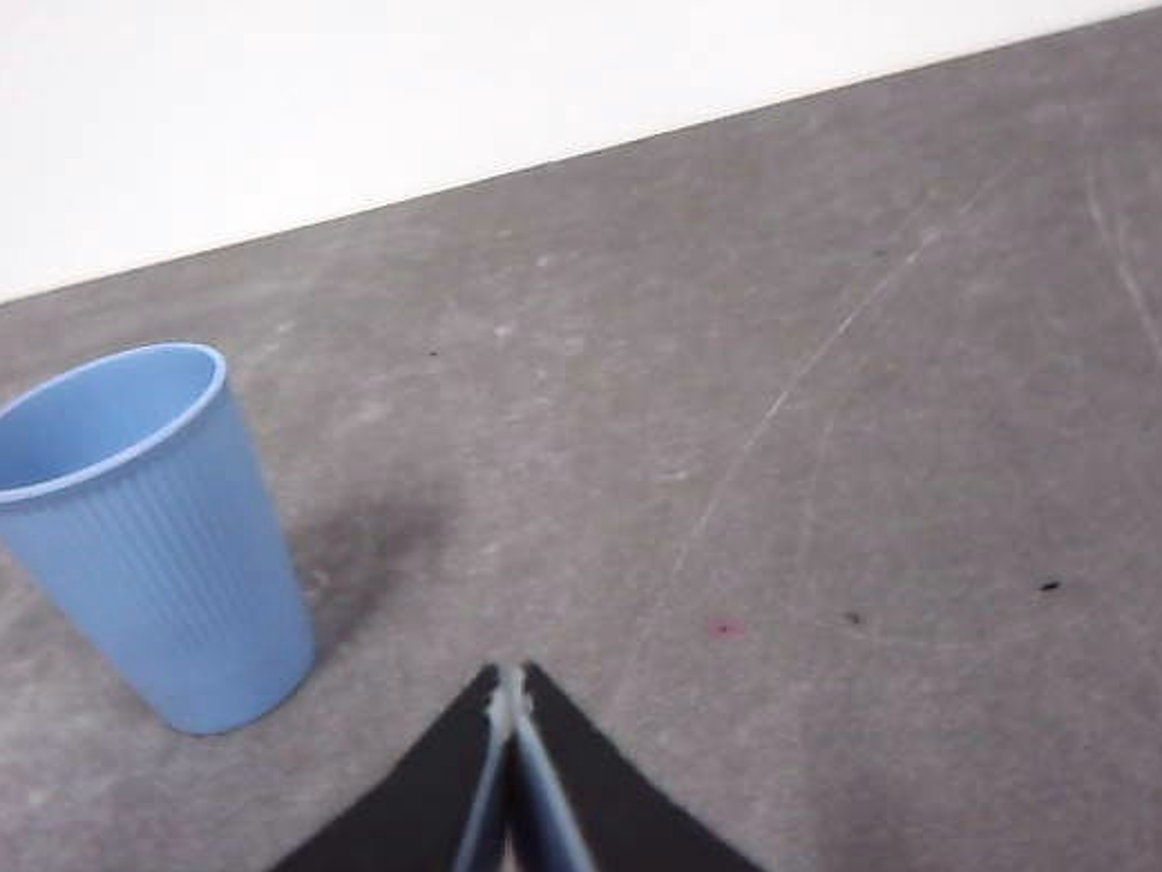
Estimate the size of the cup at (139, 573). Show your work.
Physical size ≈ 12.0 cm
Opposite edges: (70, 371), (193, 731)
Size in pixels = √((193 − 70)² + (731 − 371)²) = 380 px
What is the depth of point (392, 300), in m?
0.595
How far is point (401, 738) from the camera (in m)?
0.303
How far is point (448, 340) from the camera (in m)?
0.529
